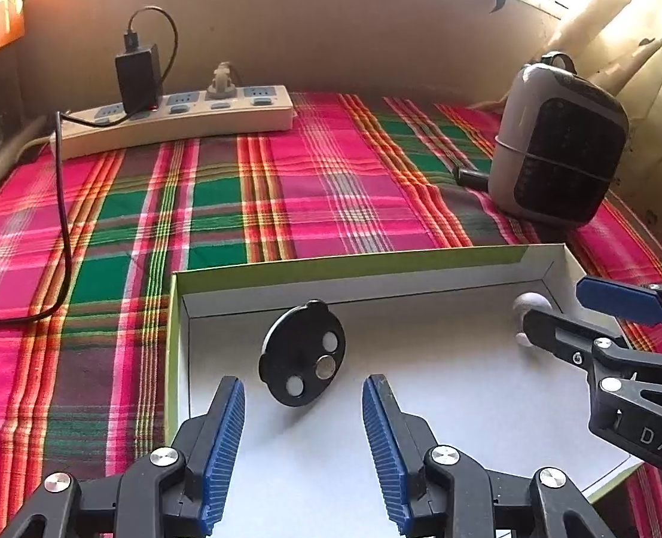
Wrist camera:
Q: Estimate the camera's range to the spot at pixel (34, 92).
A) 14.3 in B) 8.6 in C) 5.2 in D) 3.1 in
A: A
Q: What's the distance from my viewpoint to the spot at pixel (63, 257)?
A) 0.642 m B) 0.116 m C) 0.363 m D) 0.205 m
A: D
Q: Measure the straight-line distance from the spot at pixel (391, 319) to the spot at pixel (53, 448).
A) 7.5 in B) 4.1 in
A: A
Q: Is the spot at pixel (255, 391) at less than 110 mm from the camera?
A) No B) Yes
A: A
